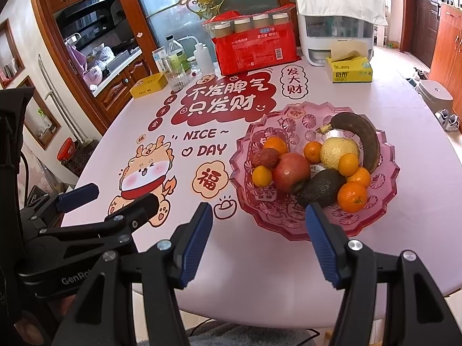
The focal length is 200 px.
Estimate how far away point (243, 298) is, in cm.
24.1
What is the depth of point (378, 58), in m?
0.616
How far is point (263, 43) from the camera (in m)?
0.599
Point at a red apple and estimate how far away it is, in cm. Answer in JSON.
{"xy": [291, 170], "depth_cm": 30.0}
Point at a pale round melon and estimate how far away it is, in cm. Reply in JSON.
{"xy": [334, 148], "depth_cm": 29.6}
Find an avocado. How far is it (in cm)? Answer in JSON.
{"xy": [321, 189], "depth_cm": 28.1}
